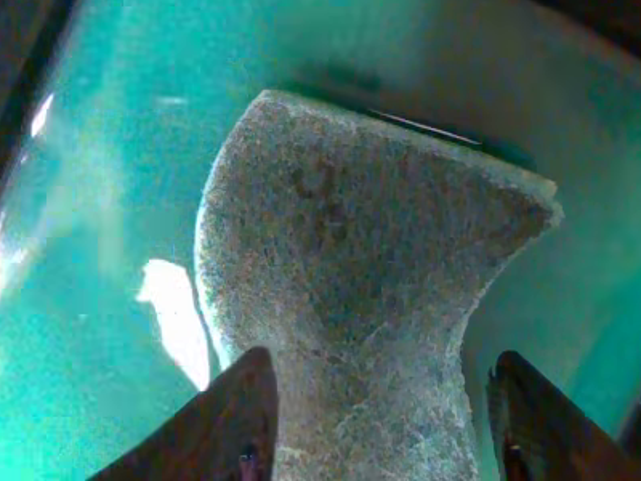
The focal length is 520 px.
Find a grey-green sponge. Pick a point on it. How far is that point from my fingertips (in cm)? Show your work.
Where the fingertips would meet: at (377, 377), depth ~ 9.5 cm
Grey-green sponge: at (366, 239), depth ~ 11.7 cm
Ahead = object depth - fingertip depth = 11.7 - 9.5 = 2.2 cm
Right of the fingertips ~ -0.3 cm
Down from the fingertips ~ -2.3 cm
Total distance = sqrt(ahead**2 + right**2 + down**2) = sqrt(2.2**2 + (-0.3)**2 + (-2.3)**2) = 3.2 cm
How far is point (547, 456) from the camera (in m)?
0.067
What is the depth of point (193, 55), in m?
0.120
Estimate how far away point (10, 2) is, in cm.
9.8
